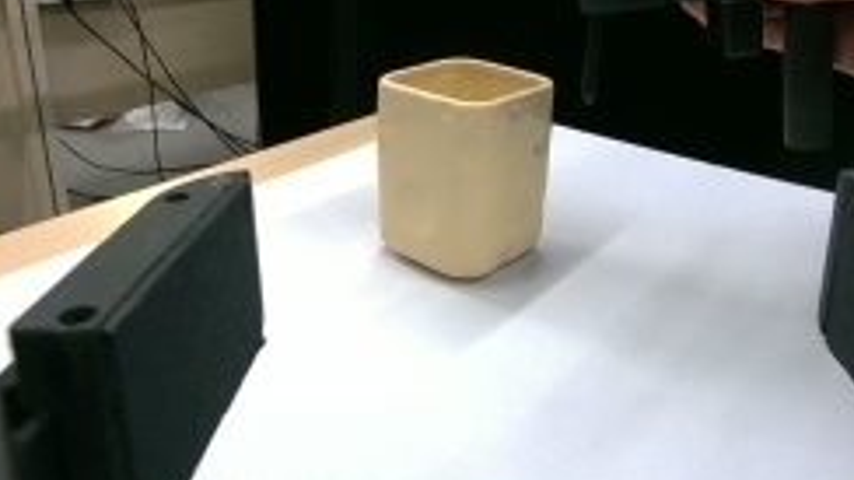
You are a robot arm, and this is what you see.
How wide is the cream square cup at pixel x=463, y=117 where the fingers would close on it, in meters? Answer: About 0.099 meters.
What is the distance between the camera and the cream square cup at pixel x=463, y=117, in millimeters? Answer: It's roughly 404 millimeters from the lens.
